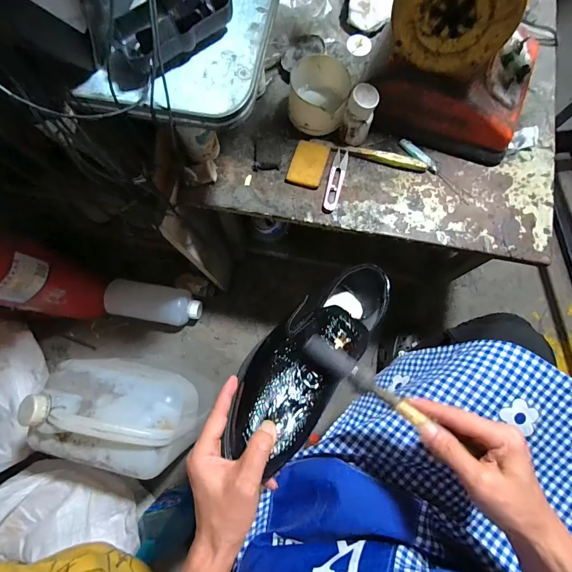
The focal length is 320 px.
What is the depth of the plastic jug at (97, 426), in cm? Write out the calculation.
Opposite edges: (27, 395), (194, 440)
Actual size across the line of sight ≈ 28.6 cm
Size in the image = √((194 - 27)² + (440 - 395)²) = 173 px
Depth = focal length × actual size / size in the image = 320 × 28.6 / 173 = 52.9 cm
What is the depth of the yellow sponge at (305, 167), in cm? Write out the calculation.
Opposite edges: (315, 140), (300, 186)
Actual size across the line of sight ≈ 7.3 cm
Size in the image = √((315 - 300)² + (186 - 140)²) = 48 px
Depth = focal length × actual size / size in the image = 320 × 7.3 / 48 = 48.7 cm
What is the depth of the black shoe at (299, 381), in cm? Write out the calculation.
Opposite edges: (362, 264), (237, 459)
Actual size across the line of sight ≈ 25.6 cm
Size in the image = √((362 - 237)² + (459 - 264)²) = 232 px
Depth = focal length × actual size / size in the image = 320 × 25.6 / 232 = 35.3 cm
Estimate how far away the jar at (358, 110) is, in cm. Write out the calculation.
Opposite edges: (369, 83), (348, 145)
Actual size across the line of sight ≈ 9.4 cm
Size in the image = √((369 - 348)² + (145 - 83)²) = 65 px
Depth = focal length × actual size / size in the image = 320 × 9.4 / 65 = 46.3 cm
